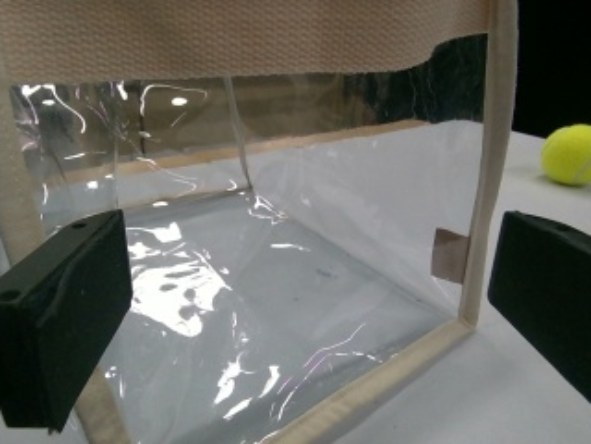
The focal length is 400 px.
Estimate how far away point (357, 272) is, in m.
0.287
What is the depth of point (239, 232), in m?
0.334
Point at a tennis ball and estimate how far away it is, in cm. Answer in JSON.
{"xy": [578, 156], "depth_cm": 43.2}
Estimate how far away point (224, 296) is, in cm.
25.9
